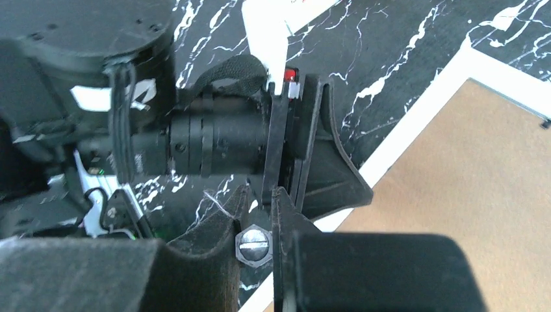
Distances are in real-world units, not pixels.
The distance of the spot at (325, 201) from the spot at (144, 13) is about 16.7 cm.
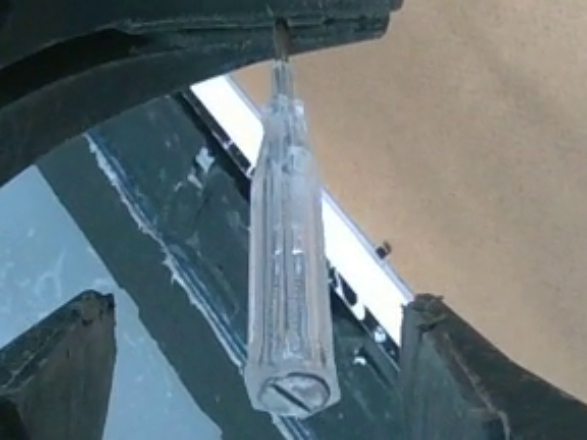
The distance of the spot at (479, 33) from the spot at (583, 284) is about 8.7 cm.
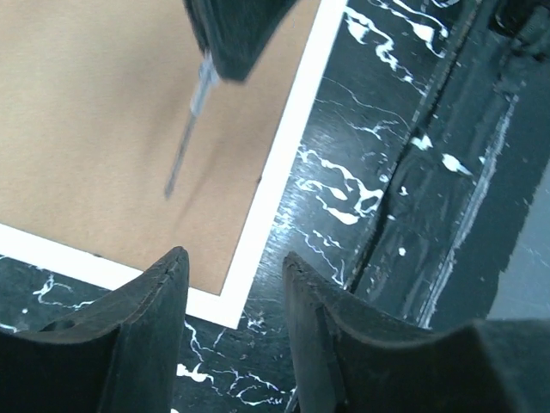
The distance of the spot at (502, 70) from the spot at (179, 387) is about 38.7 cm.
